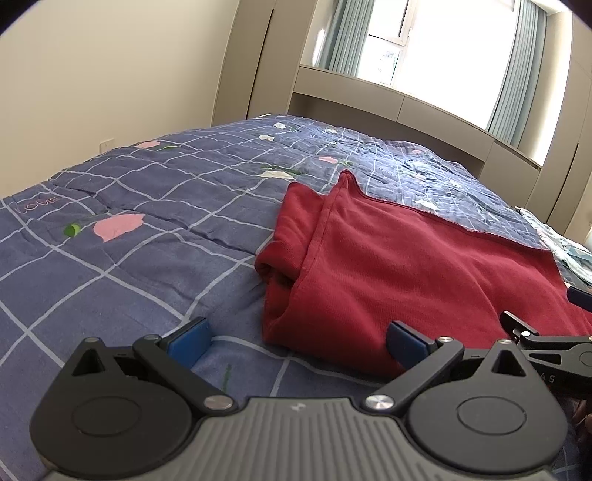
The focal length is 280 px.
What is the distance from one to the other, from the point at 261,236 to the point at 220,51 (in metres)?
1.866

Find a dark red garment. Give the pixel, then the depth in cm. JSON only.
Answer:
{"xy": [407, 259], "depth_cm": 21.7}

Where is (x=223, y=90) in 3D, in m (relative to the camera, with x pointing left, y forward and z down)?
(0.526, 1.612, -1.160)

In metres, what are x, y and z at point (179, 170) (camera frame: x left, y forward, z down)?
(0.151, 0.312, -0.108)

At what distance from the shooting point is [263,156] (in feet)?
1.469

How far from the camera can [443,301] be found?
18.9 cm

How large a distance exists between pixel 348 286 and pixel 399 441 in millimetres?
134

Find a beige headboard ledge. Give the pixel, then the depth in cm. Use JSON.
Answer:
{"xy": [400, 107], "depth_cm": 144.9}

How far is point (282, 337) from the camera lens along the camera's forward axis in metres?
0.142

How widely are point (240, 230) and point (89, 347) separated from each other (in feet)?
0.572

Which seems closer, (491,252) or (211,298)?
(211,298)

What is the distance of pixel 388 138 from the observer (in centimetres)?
167.3

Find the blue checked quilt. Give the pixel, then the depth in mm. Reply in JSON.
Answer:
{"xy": [148, 207], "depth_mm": 231}

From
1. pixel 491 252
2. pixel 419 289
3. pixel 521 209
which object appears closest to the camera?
pixel 419 289

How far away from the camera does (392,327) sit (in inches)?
5.28

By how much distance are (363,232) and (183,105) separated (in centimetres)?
160.9

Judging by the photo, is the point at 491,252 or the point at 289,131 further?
the point at 289,131

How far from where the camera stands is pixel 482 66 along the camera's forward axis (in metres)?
1.468

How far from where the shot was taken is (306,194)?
284 mm

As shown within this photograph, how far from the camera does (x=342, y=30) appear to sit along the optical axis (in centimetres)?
154.5
